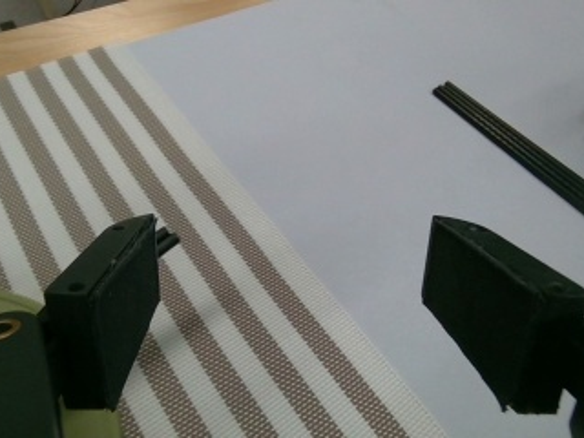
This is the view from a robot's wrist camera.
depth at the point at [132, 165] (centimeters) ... 22.4
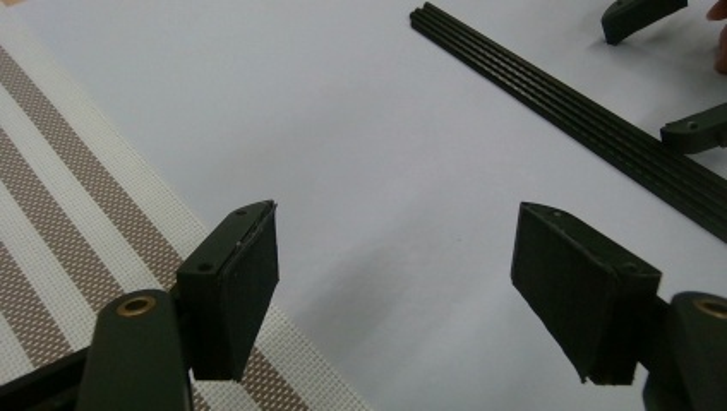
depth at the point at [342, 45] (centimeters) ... 21.0
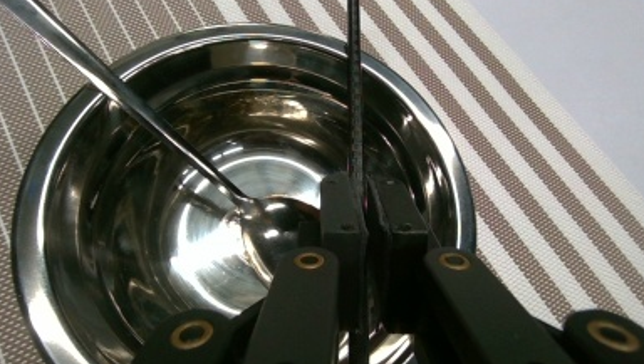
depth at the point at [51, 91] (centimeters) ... 16.9
